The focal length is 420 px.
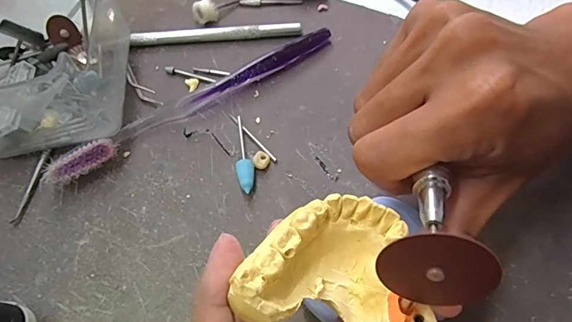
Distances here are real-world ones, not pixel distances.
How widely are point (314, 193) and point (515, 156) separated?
4.17 inches

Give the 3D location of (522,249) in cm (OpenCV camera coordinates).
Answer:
(12.2, 4.6, 21.9)

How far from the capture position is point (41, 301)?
204 millimetres

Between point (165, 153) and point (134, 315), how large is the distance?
9.1cm

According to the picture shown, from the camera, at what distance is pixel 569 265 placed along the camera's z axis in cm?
21.5

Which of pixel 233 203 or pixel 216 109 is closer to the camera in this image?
pixel 233 203

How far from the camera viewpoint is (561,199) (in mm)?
230

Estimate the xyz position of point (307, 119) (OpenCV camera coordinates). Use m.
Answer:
(0.013, -0.025, 0.255)

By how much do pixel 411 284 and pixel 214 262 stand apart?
6.2 centimetres

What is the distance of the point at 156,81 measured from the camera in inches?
10.55

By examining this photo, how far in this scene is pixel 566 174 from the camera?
0.235 m

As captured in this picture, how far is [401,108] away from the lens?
0.523 ft

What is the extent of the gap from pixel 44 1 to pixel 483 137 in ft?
0.824

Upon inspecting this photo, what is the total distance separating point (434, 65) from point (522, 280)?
12.9 cm

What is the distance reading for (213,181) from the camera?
23.5 centimetres

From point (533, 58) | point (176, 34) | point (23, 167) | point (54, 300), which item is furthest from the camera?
point (176, 34)

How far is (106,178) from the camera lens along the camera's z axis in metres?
0.236

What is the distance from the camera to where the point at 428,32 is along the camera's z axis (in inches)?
6.45

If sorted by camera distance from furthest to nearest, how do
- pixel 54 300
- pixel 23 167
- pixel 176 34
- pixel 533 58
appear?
pixel 176 34 > pixel 23 167 > pixel 54 300 > pixel 533 58

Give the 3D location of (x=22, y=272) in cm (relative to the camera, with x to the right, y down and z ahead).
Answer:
(-13.8, 5.8, 21.1)

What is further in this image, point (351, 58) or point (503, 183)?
point (351, 58)

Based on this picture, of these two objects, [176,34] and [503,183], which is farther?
[176,34]

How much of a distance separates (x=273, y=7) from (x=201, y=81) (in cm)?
7.8
